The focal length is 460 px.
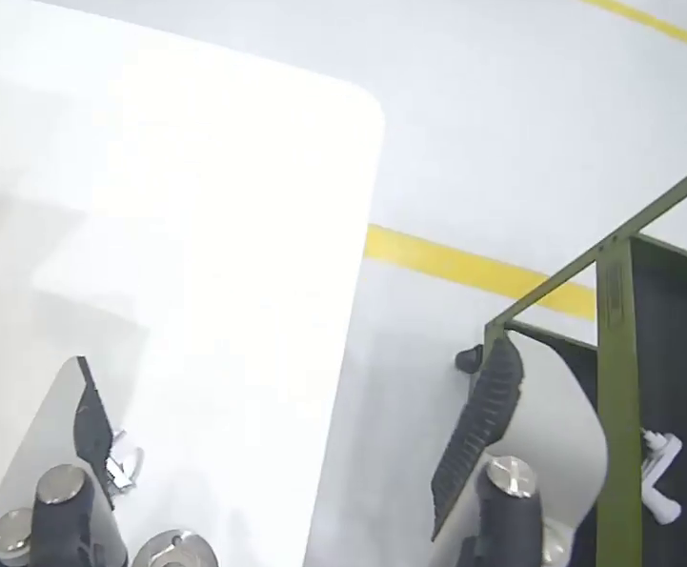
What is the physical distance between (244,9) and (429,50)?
2.035 ft

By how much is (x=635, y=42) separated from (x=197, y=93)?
2204mm

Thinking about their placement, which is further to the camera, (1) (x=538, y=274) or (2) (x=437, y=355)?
(1) (x=538, y=274)

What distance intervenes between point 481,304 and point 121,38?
3.370 ft

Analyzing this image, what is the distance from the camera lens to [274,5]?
5.179ft

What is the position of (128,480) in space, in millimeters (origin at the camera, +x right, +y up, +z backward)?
(-142, -129, -269)

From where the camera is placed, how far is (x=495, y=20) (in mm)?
1855

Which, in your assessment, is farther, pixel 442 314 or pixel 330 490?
pixel 442 314

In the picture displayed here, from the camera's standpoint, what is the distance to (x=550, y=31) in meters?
1.915

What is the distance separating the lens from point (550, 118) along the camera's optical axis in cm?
167.4

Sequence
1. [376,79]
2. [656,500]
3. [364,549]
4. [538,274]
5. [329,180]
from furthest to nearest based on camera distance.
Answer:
[376,79] → [538,274] → [364,549] → [656,500] → [329,180]

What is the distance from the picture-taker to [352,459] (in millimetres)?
944

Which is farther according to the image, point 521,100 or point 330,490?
point 521,100

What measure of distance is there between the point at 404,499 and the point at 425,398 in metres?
0.240

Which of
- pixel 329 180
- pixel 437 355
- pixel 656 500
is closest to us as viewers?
pixel 329 180

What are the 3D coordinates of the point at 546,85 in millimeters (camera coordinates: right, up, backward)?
(695, 679, -1754)

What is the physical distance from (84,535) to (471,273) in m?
1.287

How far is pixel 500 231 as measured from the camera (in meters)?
1.384

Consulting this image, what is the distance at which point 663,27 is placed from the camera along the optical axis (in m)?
2.171

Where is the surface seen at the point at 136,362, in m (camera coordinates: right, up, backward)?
(-0.154, -0.058, -0.316)

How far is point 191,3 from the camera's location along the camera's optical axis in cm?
148.5

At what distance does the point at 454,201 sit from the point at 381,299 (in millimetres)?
406

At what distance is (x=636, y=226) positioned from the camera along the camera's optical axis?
719 mm
